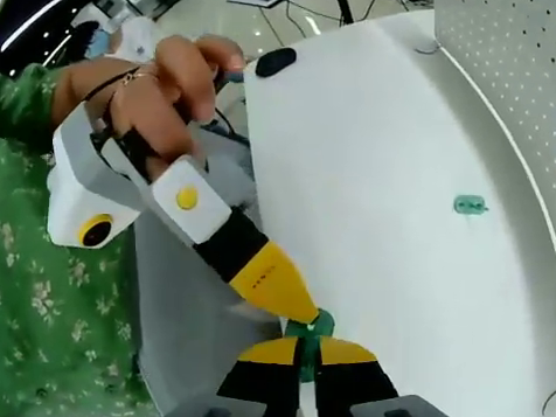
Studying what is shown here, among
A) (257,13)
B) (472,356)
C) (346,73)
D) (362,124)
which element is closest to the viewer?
(472,356)

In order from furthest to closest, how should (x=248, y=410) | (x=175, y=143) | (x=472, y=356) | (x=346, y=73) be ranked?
1. (x=346, y=73)
2. (x=472, y=356)
3. (x=175, y=143)
4. (x=248, y=410)

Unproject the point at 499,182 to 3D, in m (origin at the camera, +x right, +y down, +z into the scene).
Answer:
(0.304, -0.042, 0.240)

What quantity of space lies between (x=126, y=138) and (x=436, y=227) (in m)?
0.326

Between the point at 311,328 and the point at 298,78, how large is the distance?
46.6 cm

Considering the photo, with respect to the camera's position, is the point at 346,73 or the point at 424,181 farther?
the point at 346,73

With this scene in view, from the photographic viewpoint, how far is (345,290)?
0.297m

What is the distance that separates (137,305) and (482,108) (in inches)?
22.75

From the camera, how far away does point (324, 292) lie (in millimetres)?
308

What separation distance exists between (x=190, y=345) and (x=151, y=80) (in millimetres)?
310

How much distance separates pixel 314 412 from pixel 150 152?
36.2cm

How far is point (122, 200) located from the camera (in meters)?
0.122

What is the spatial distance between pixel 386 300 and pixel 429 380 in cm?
12.8

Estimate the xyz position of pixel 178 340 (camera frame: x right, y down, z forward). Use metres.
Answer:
(-0.135, 0.167, 0.270)

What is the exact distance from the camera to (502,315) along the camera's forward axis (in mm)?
190

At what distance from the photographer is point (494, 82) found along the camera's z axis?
22.5 centimetres

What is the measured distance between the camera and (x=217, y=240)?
0.317 ft

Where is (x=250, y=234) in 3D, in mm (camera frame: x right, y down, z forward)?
(-11, 10, 97)

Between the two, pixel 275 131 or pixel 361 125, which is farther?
pixel 275 131

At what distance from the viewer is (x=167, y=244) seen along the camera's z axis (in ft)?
1.047

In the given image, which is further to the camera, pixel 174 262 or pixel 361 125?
pixel 361 125

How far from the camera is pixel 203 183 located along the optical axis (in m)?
0.090

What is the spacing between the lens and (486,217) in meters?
0.239
